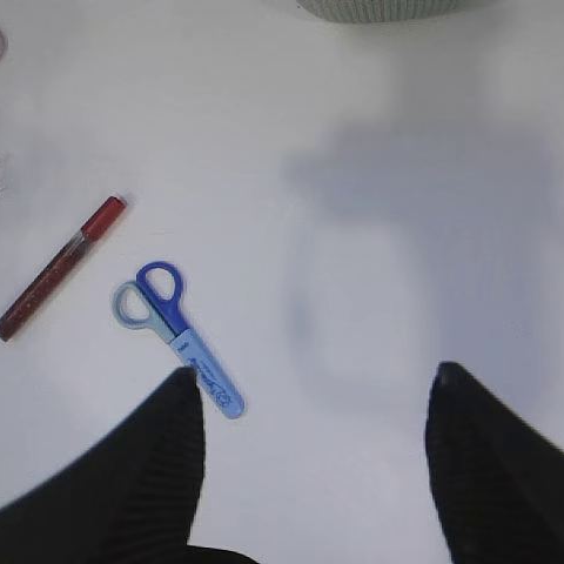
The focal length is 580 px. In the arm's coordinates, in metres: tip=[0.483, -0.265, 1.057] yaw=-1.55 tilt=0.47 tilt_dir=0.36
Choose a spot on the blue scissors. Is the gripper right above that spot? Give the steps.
Blue scissors: at (173, 334)
Going straight down, the gripper lands at: (369, 301)
Gap right in the picture ≈ -0.135 m
Gap up in the picture ≈ -0.022 m
Picture right, in the arm's axes = (cos(yaw), sin(yaw)) = (cos(-1.55), sin(-1.55)) = (0.021, -1.000)
Picture up, in the arm's axes = (-sin(yaw), cos(yaw)) = (1.000, 0.021)
Move = gap right × picture right + gap up × picture up = -0.135 × (0.021, -1.000) + (-0.022) × (1.000, 0.021) = (-0.025, 0.135) m
Goal = tip + move = (0.483, -0.265) + (-0.025, 0.135) = (0.458, -0.130) m
Distance to move = √((-0.025)² + 0.135²) = 0.137 m
Lined up (within 0.02 m)? 0.137 ≥ 0.02, so no
